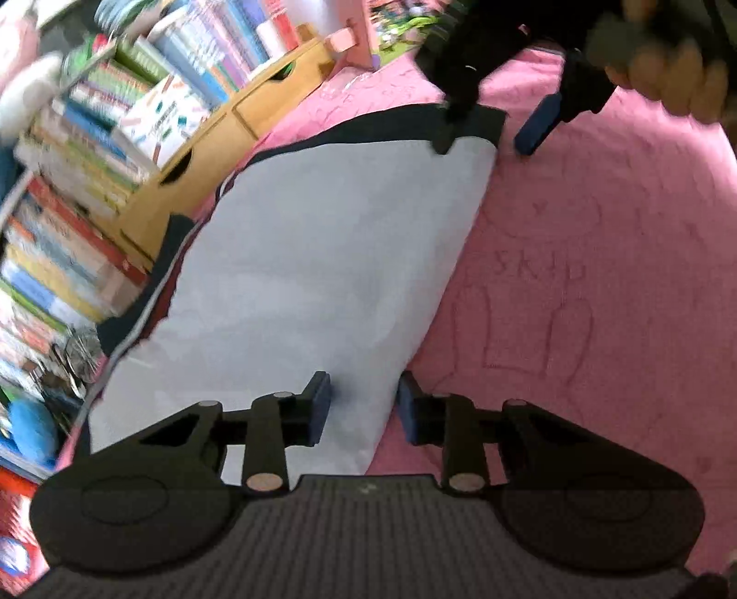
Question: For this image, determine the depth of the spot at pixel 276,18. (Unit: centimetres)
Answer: 37.4 centimetres

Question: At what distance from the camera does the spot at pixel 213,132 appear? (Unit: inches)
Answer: 14.2 inches

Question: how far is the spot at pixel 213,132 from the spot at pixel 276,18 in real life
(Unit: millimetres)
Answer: 221 millimetres

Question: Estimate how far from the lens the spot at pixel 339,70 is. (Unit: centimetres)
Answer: 45.5 centimetres

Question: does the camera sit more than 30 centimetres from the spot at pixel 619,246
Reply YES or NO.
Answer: NO

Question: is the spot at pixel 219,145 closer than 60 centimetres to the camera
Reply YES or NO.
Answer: YES

